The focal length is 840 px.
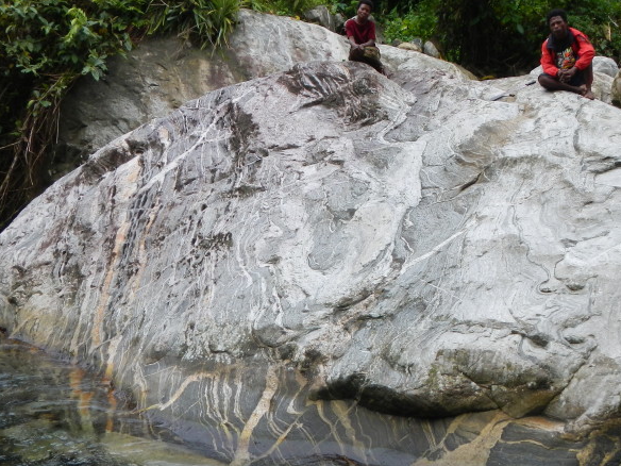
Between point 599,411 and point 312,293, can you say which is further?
point 312,293

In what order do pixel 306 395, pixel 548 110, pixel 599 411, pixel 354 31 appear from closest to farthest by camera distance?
1. pixel 599 411
2. pixel 306 395
3. pixel 548 110
4. pixel 354 31

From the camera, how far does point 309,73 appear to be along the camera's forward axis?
744 centimetres

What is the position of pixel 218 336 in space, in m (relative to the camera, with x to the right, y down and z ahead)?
(-0.63, 0.71, 5.84)

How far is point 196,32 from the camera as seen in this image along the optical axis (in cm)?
1000

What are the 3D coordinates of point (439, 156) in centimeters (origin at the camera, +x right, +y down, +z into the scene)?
(96, -56, 627)

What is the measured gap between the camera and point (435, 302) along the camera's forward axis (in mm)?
5206

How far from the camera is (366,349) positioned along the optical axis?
5154 millimetres

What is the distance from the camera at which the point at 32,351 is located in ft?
23.0

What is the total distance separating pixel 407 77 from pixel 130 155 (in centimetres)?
259

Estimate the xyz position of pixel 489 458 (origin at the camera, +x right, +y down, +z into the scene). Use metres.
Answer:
(0.99, 1.24, 4.54)

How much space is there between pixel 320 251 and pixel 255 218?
733mm

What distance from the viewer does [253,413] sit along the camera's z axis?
5.31 metres

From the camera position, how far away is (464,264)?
5347mm

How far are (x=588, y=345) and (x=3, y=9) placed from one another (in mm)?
7461

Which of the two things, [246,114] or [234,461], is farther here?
[246,114]

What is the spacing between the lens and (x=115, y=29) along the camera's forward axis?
9.76m

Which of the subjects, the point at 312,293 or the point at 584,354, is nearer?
the point at 584,354

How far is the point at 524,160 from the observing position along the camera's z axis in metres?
5.91

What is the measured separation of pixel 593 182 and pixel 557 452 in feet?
6.38

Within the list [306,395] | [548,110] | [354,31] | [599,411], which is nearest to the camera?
[599,411]

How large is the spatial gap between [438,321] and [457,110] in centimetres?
234

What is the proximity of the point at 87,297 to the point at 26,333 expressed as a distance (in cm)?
73
